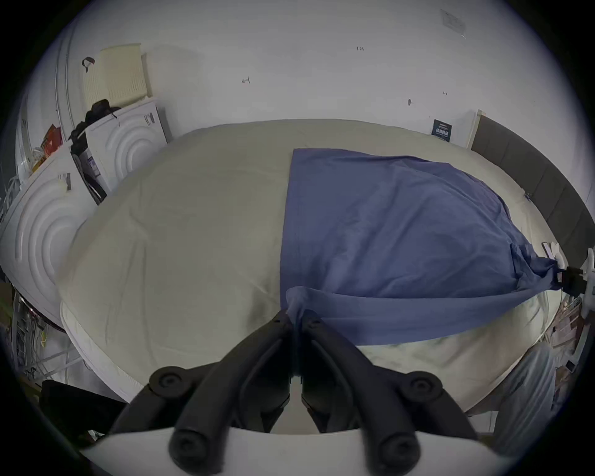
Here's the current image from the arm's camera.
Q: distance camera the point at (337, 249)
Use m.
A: roughly 0.215 m
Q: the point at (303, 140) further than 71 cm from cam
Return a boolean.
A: false
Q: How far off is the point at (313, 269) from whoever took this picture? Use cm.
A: roughly 20.0 cm
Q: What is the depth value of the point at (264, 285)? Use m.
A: roughly 0.191 m
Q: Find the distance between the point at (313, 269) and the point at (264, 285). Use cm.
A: roughly 5.9 cm
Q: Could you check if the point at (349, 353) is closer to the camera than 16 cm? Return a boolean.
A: true
